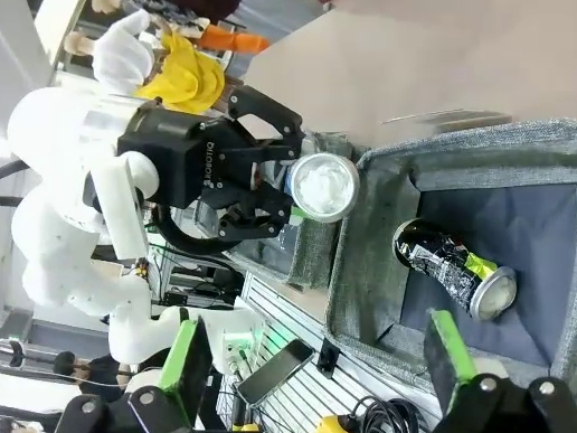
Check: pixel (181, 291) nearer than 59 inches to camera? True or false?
false
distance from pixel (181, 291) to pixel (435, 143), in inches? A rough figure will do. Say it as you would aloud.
ninety-seven inches
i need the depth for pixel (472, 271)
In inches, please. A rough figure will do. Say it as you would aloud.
thirteen inches
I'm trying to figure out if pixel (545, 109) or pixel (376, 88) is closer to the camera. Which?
pixel (545, 109)
